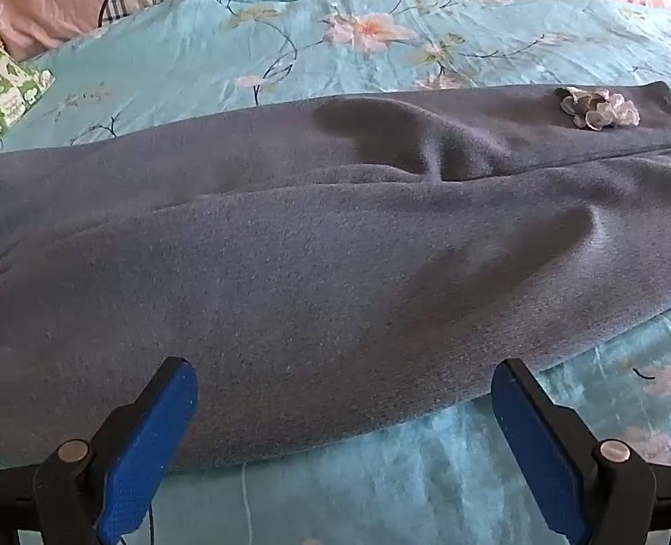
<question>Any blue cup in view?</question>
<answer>no</answer>
<question>Determine whether point (93, 175) is positioned at a distance of less than 20 centimeters from the camera.</question>
<answer>no</answer>
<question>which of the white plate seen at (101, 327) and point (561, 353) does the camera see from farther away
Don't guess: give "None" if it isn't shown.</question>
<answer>None</answer>
<question>Note to self: check how much farther point (335, 415) is from the camera than the turquoise floral bedsheet seen at (353, 531). I need it in centimeters. Don't guess: give "None" if it isn't shown.</question>
<answer>2.5</answer>
